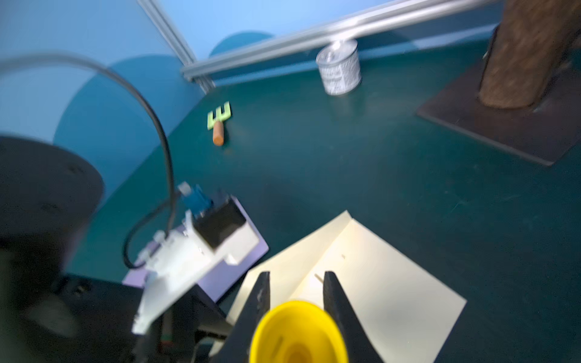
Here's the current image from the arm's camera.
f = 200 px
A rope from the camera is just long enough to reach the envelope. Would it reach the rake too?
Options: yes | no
no
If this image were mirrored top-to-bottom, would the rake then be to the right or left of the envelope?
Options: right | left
left
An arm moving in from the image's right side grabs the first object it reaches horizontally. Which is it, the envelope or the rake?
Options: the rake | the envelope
the envelope
